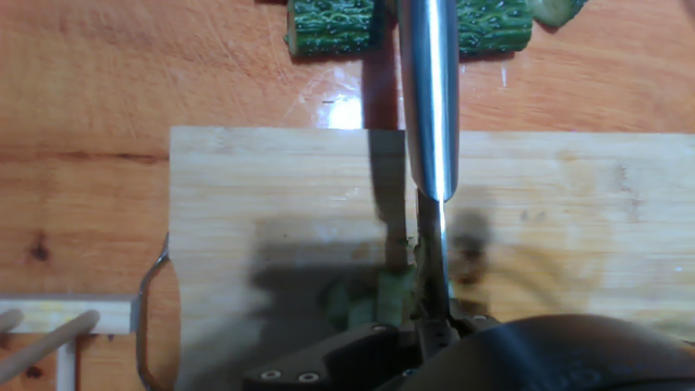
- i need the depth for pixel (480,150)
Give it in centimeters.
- 29.9 cm.
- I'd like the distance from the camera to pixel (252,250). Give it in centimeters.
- 29.1 cm.
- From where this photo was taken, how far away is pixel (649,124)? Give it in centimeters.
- 32.1 cm.
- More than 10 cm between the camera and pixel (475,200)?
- Yep.
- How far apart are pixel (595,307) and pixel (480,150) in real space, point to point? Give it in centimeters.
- 12.1 cm.
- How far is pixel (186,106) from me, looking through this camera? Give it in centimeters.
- 30.5 cm.
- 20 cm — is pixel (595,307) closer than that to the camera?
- Nope.
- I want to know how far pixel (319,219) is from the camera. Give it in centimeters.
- 29.3 cm.
